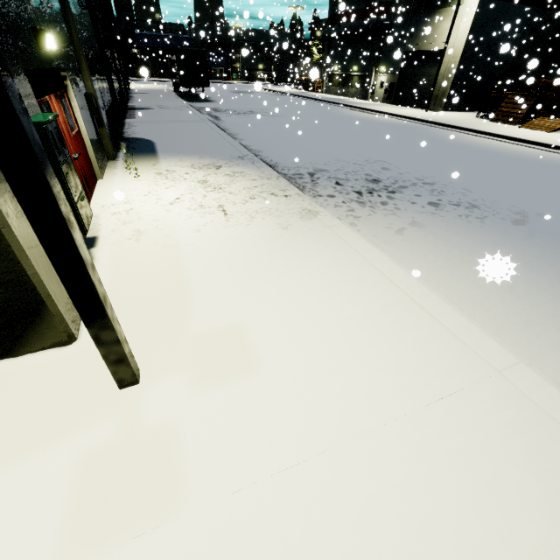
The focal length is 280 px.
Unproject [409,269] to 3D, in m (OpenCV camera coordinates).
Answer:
(2.31, -0.19, 4.98)

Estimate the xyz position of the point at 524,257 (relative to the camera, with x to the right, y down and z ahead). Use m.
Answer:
(4.77, -0.44, 5.46)

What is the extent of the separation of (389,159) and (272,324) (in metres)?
10.7

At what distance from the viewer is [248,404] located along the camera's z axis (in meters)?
2.58

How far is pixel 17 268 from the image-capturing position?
244cm

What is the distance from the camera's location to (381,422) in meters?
2.50

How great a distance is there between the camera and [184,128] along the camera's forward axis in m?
14.0

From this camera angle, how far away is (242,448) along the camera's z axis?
229 cm

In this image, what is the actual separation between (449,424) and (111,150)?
35.1 ft

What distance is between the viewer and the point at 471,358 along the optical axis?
3107 mm

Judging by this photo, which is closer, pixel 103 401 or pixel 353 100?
pixel 103 401

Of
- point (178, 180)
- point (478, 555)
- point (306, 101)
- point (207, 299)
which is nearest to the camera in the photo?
point (478, 555)

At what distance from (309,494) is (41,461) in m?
2.07

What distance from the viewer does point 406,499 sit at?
2059 millimetres

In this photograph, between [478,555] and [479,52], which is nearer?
[478,555]

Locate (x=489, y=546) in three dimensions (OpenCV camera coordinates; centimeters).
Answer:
(140, 178, 187)

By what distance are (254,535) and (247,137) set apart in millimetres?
15017

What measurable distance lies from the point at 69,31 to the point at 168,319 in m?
8.61

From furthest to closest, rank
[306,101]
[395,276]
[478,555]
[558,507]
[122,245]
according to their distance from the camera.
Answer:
[306,101] → [122,245] → [395,276] → [558,507] → [478,555]

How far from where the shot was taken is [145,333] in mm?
3211

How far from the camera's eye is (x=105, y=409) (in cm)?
251

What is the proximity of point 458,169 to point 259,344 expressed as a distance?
37.3 feet

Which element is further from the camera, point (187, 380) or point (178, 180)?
point (178, 180)
